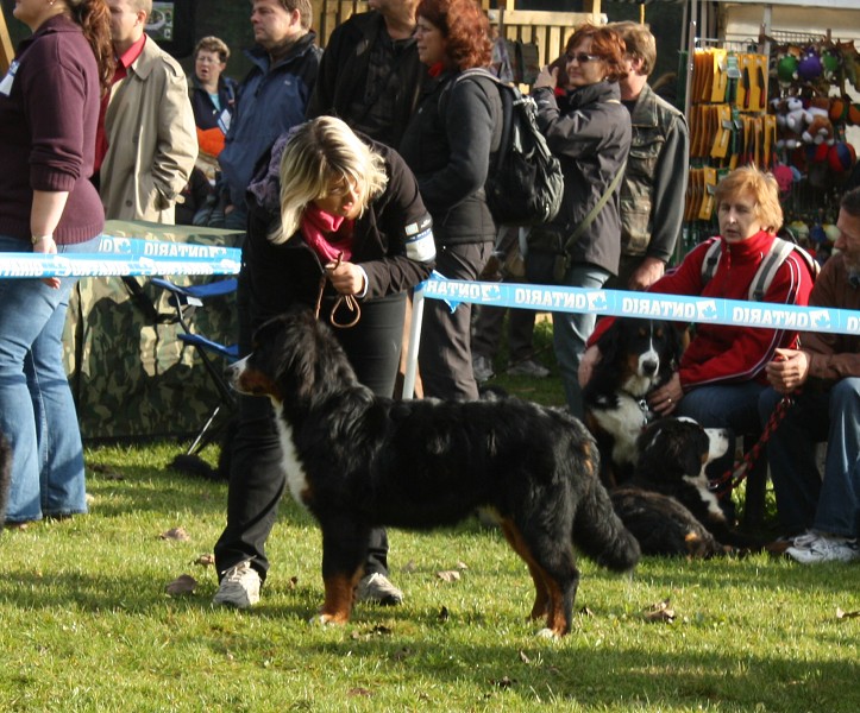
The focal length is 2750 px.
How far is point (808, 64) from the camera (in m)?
21.766
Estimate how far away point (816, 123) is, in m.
21.594
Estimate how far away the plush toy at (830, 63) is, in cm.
2193.7
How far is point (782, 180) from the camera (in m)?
21.453
